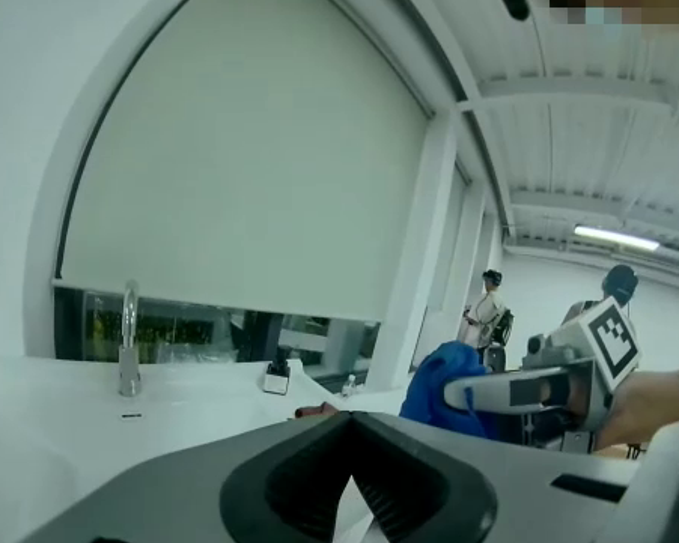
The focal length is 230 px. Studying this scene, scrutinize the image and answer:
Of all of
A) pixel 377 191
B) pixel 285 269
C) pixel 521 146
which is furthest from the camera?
pixel 521 146

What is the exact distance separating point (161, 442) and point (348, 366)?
1569 millimetres

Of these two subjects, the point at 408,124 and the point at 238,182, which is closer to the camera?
the point at 238,182

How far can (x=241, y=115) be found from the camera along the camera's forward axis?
0.658 metres

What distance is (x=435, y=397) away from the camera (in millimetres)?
149

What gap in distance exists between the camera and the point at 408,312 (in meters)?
1.354

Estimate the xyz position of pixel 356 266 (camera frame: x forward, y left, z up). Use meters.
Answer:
(1.139, -0.083, 0.024)

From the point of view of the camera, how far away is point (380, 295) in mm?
1334

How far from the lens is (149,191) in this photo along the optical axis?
51.5 centimetres

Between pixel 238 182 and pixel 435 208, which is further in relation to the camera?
pixel 435 208

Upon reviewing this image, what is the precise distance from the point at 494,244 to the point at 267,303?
3.264 meters

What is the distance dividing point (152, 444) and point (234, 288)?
505mm

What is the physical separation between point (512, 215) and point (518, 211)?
118mm

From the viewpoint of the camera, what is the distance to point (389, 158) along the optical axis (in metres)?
1.240

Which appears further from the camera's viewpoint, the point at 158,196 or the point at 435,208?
the point at 435,208

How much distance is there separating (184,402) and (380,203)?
3.923 feet

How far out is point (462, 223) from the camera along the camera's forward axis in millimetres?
2243

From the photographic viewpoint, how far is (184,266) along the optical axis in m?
0.596

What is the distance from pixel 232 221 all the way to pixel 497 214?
3.402 metres

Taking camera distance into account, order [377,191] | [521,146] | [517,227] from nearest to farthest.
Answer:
1. [377,191]
2. [521,146]
3. [517,227]

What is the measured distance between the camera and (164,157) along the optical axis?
52.9 centimetres

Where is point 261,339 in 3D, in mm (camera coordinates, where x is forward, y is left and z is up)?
(920, 339, -285)

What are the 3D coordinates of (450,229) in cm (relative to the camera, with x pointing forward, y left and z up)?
(211.0, -108.2, 43.5)
